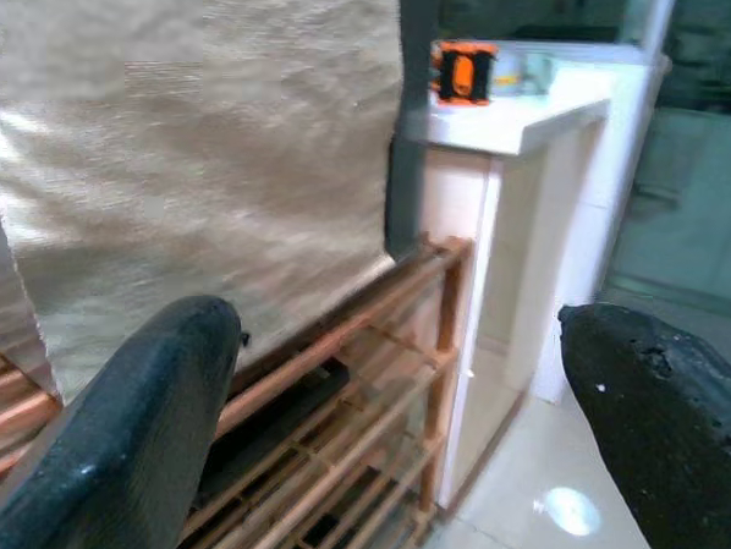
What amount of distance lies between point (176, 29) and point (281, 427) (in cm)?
43.8

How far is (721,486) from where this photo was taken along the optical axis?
2.45 inches

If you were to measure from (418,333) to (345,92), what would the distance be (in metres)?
0.471

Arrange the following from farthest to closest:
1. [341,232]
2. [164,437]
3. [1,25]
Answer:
[341,232] > [1,25] > [164,437]

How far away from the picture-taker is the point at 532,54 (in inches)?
35.62

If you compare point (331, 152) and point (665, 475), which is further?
point (331, 152)

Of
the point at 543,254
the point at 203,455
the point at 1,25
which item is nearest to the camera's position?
the point at 203,455

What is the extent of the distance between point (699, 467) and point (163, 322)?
80 millimetres

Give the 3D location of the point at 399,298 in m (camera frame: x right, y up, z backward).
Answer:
(0.036, -0.027, -0.547)

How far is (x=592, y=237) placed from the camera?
1037mm

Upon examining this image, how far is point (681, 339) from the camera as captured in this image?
0.075 meters

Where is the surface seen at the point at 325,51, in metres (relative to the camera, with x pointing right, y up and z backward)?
(-0.029, 0.159, -0.349)

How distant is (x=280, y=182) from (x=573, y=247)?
870 mm

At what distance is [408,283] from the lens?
0.567 metres

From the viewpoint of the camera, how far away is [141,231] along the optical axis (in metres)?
0.273

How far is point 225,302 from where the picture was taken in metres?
0.095

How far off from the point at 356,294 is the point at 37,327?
27.5 centimetres

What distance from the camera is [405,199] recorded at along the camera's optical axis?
532 millimetres

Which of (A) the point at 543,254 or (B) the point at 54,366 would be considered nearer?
(B) the point at 54,366

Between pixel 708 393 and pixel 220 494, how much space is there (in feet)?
1.703

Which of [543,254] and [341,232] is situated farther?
[543,254]

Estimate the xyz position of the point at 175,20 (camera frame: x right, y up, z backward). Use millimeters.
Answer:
(-101, 135, -257)

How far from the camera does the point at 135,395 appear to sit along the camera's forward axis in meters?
0.062
